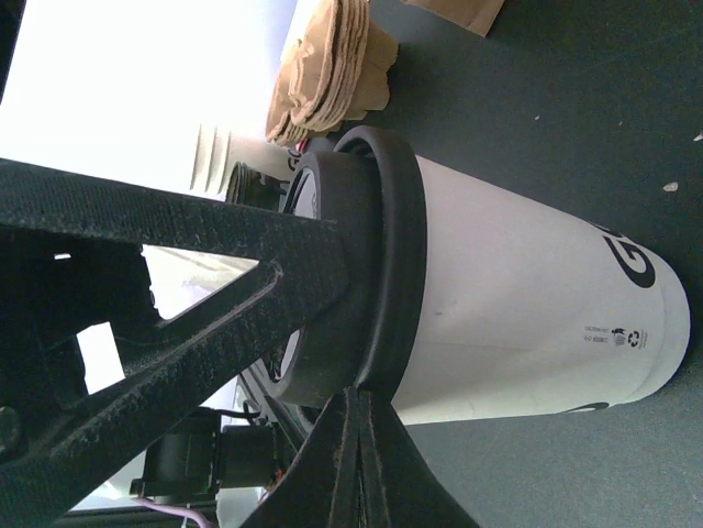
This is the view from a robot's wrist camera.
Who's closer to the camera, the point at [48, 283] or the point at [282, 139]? point at [48, 283]
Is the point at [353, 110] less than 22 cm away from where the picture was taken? no
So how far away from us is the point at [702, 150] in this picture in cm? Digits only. 14.4
